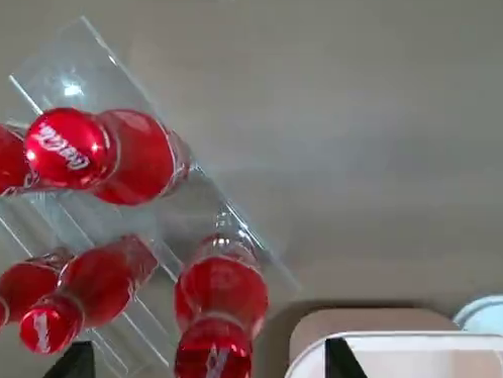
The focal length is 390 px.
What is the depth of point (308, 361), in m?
0.33
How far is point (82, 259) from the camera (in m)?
0.27
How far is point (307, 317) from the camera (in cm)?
45.5
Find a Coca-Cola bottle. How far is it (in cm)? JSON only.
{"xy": [213, 329], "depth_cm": 14.2}
